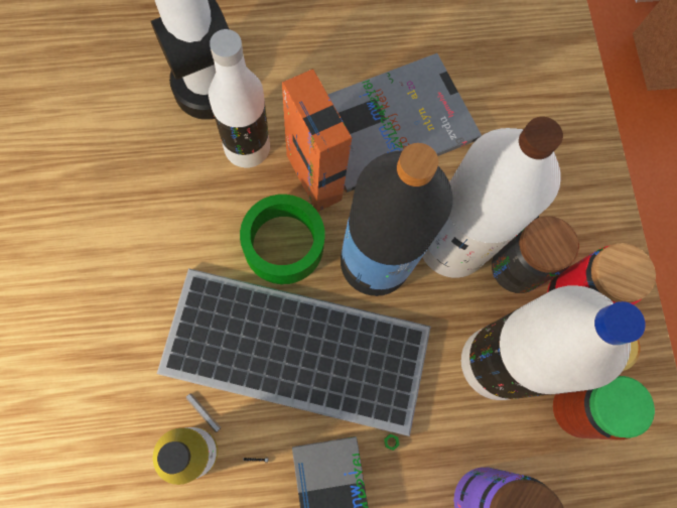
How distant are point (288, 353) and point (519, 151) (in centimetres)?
36.1

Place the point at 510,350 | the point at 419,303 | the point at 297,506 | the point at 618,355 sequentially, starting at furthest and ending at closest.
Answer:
the point at 419,303, the point at 297,506, the point at 510,350, the point at 618,355

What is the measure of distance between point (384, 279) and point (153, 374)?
0.296 m

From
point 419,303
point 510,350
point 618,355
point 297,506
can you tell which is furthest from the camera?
point 419,303

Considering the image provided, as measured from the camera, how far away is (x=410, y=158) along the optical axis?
48.7 centimetres

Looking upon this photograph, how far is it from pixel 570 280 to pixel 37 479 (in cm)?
64.0

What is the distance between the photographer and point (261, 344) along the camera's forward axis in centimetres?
73.6

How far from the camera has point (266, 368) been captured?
28.81 inches

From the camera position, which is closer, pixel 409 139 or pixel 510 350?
pixel 510 350

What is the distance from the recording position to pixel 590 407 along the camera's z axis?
0.654 m

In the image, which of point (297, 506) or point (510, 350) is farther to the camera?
point (297, 506)

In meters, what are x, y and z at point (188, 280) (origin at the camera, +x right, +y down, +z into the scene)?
(-0.181, 0.032, 0.754)

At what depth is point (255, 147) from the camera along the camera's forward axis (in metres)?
0.762

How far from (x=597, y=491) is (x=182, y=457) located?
0.471 m

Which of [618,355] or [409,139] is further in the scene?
[409,139]

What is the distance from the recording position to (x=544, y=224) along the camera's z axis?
0.686 m

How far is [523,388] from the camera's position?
0.610 m

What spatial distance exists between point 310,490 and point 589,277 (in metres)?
0.377

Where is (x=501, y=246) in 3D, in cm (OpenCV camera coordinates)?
(17.0, -0.8, 66.5)

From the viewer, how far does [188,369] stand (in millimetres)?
724

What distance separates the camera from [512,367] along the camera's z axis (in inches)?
23.20

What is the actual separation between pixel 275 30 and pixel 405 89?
199 mm

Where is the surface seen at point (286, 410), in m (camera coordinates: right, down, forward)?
(-0.061, 0.183, 0.734)
